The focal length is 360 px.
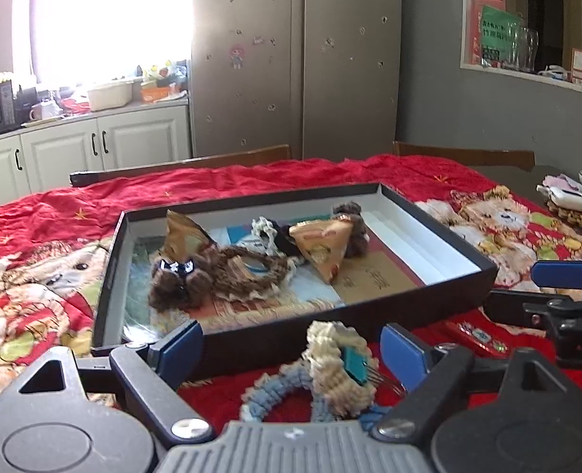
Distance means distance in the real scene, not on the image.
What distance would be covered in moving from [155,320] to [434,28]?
60.61 inches

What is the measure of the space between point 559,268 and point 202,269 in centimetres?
26.5

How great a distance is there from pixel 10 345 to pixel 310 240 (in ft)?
0.944

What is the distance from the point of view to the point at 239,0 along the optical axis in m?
1.120

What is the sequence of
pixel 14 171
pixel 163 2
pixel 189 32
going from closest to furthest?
pixel 189 32 < pixel 14 171 < pixel 163 2

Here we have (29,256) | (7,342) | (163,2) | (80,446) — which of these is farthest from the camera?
(163,2)

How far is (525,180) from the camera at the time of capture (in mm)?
667

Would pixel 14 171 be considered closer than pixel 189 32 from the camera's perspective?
No

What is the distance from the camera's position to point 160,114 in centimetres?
155.5

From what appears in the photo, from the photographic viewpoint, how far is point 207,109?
128.9 centimetres

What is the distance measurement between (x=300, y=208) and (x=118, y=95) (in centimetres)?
157.9

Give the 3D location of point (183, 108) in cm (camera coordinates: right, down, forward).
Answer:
(-51.8, -61.6, 157.7)

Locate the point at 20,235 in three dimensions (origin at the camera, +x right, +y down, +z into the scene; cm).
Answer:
(-37.6, -0.2, 38.7)

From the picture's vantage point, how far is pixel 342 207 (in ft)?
1.185

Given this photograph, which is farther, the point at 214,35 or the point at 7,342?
the point at 214,35

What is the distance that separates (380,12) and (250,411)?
1596mm

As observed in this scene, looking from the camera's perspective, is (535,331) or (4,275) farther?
(4,275)

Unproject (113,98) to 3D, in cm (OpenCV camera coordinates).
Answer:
(-89.4, -69.5, 153.0)

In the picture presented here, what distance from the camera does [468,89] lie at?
45.68 inches

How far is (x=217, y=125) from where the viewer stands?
1329 millimetres

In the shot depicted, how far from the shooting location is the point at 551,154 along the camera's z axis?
2.834ft

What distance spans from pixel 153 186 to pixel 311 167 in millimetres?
269

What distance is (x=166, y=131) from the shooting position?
62.94 inches
